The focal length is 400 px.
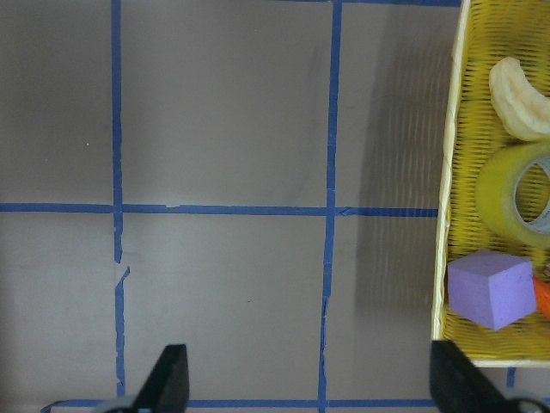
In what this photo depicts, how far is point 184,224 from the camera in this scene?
459 millimetres

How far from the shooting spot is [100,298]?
465mm

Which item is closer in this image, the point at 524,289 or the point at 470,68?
the point at 524,289

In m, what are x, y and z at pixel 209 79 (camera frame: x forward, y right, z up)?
(0.442, -0.074, 0.142)

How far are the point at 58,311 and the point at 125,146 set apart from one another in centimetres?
20.9

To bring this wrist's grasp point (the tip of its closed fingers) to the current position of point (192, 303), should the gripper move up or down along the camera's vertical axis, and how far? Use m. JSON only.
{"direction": "down", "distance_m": 0.054}

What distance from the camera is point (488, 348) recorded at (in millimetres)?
429

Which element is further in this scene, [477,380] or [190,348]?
[190,348]

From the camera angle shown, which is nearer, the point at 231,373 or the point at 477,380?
the point at 477,380

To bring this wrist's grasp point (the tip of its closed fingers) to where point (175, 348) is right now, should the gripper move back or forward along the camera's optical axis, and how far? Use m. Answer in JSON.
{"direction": "back", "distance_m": 0.020}

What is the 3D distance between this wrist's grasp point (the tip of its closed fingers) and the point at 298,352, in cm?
34.0

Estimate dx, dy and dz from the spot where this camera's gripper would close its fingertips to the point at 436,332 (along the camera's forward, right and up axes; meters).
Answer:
(0.246, 0.151, -0.069)

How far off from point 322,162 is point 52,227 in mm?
317

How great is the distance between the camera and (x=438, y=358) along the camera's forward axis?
13.8cm

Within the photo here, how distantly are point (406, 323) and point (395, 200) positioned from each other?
0.151 metres

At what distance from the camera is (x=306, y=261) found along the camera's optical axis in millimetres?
468

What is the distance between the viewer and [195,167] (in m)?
0.452

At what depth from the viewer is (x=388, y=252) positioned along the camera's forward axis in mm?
471

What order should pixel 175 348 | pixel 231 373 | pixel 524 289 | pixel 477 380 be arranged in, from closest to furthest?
pixel 477 380 < pixel 175 348 < pixel 524 289 < pixel 231 373

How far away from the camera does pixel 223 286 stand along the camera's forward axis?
0.468 meters

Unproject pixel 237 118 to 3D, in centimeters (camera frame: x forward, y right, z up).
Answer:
(44.8, -4.3, 10.1)

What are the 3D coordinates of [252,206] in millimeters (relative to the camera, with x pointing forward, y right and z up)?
(459, -27, 2)

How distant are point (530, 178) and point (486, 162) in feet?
0.202

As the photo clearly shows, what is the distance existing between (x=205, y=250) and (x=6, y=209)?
229mm

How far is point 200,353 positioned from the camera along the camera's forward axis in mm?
476

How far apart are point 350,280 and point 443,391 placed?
34.2 centimetres

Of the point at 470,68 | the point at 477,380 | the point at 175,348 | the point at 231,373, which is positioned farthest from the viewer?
the point at 231,373
